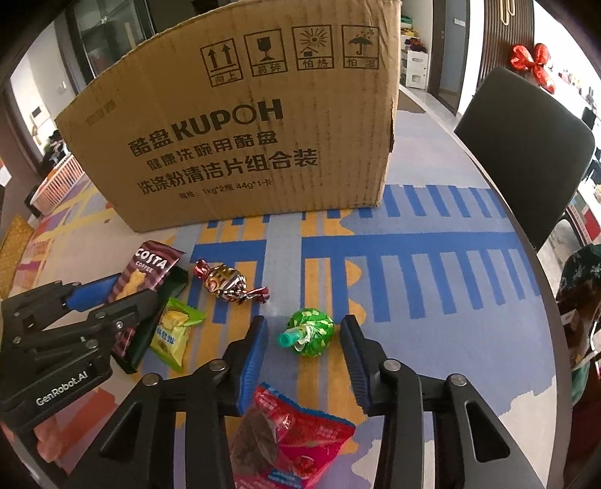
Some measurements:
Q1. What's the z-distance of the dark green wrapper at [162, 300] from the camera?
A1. Approx. 5.3 inches.

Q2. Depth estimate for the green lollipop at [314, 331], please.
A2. Approx. 4.1 inches.

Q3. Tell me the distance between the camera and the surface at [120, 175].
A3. Approx. 4.9 inches.

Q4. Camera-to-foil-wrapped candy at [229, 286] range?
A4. Approx. 5.2 inches.

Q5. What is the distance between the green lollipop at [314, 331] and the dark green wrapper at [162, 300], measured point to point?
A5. Approx. 4.2 inches.

